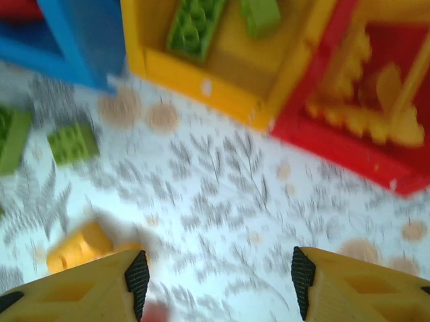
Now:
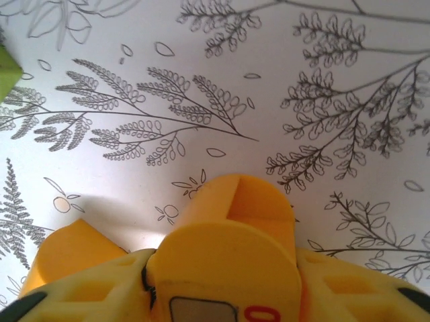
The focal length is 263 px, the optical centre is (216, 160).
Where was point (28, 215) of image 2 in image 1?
[65, 210]
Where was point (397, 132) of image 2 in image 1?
[221, 219]
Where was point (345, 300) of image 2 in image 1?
on the gripper
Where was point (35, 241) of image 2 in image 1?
[61, 224]
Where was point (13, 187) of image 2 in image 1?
[65, 196]
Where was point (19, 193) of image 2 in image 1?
[66, 199]
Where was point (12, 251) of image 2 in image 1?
[43, 226]
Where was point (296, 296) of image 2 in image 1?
on the gripper
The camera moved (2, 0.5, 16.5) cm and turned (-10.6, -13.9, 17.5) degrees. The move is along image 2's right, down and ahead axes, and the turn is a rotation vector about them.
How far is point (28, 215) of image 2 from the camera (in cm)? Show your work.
Same point in image 1: (65, 210)
Lens distortion: small
Without the rotation = (65, 210) rotated by (10.6, 13.9, -17.5) degrees = (155, 188)
Parallax in x = 155 - 28 = 127 px
Pixels from centre = 155 - 216 = -61 px
Depth = (focal length × move right - pixels from centre × move ahead) / parallax = (263 × 2 - (-61) × 16.5) / 127 = (526 - (-1006.5)) / 127 = 1532.5 / 127 = 12.1 cm
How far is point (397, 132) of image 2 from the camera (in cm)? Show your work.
Same point in image 1: (221, 219)
Lens distortion: small
Without the rotation = (221, 219) rotated by (10.6, 13.9, -17.5) degrees = (295, 157)
Parallax in x = 295 - 397 = -102 px
Pixels from centre = 295 - 216 = 79 px
Depth = (focal length × move right - pixels from centre × move ahead) / parallax = (263 × 2 - 79 × 16.5) / (-102) = (526 - 1303.5) / (-102) = -777.5 / (-102) = 7.6 cm
